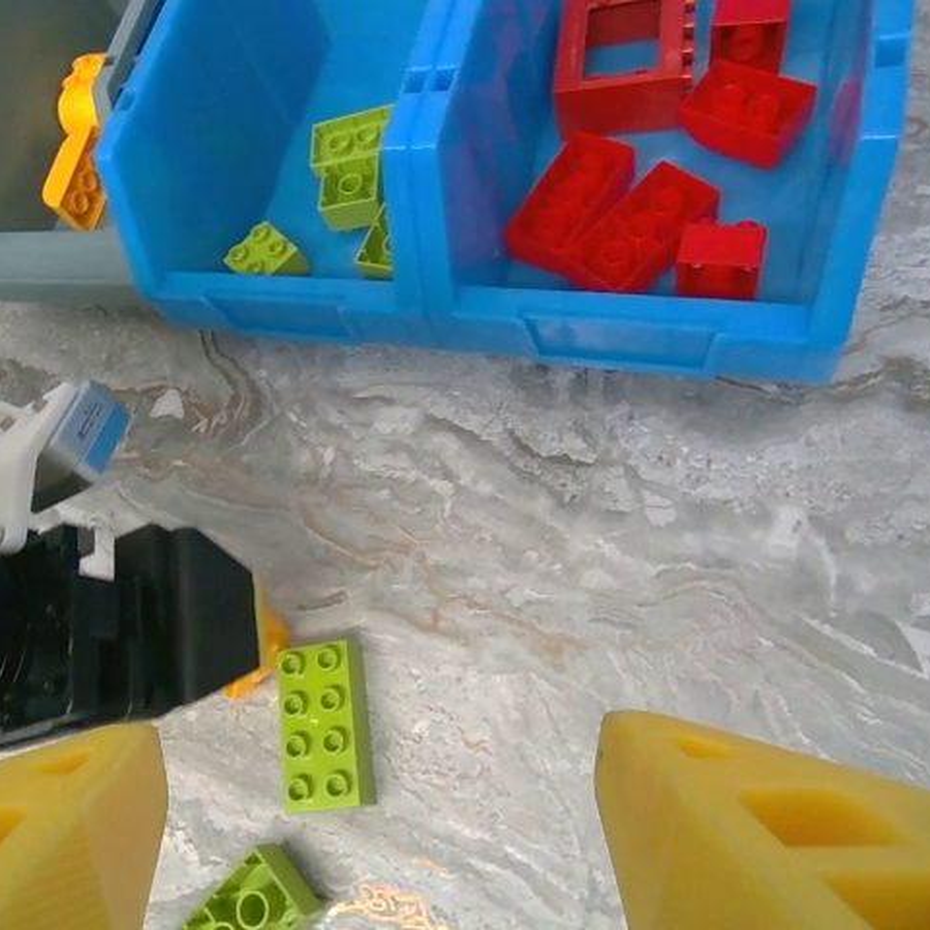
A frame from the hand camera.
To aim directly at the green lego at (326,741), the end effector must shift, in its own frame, down.
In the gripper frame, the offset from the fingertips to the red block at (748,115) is 16.9 cm to the right, 7.1 cm up and 30.1 cm forward.
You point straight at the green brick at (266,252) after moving 5.5 cm to the left and 0.4 cm up.
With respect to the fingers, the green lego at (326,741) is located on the left.
